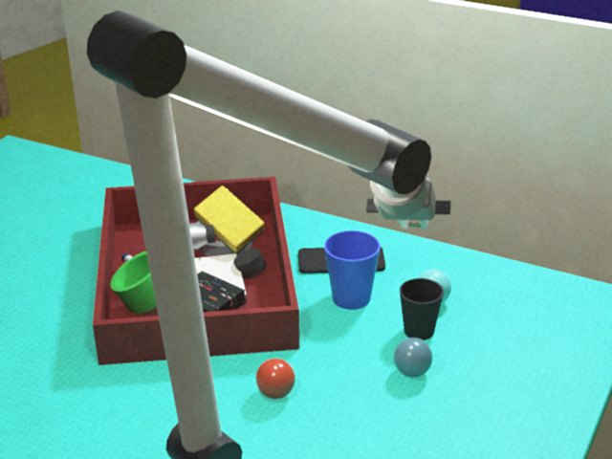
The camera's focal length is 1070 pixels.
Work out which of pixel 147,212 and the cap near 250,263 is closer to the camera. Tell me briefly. pixel 147,212
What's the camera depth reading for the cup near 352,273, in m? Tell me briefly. Roughly 1.64 m from the viewpoint.
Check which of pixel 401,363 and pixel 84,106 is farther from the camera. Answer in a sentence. I'd go with pixel 84,106.
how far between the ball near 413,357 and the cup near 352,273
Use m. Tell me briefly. Around 0.19 m.
